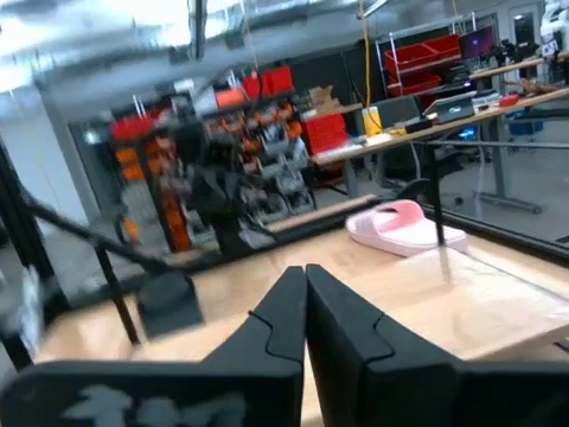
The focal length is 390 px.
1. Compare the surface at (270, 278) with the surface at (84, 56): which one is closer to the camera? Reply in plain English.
Pretty sure it's the surface at (270, 278).
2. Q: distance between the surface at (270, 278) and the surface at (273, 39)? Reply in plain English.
Close to 4.52 metres.
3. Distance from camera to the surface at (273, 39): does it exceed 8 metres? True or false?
false
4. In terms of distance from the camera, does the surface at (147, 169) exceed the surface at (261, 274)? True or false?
true
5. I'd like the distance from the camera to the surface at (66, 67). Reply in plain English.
The depth is 4.07 metres.
